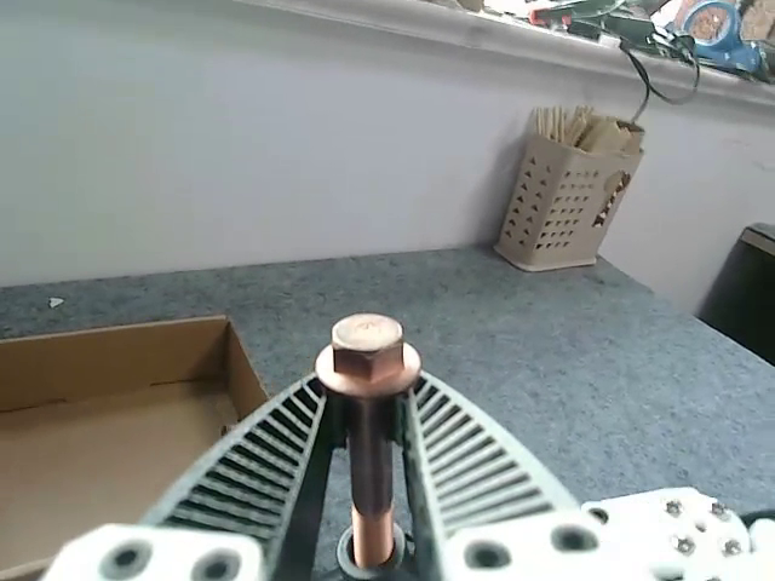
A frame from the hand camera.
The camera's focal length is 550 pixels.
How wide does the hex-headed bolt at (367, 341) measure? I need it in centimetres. ~1.4 centimetres
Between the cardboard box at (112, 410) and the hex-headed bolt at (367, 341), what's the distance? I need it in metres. ~0.301 metres
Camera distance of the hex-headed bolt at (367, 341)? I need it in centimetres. ~11.2 centimetres
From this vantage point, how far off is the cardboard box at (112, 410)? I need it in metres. ~0.350 metres
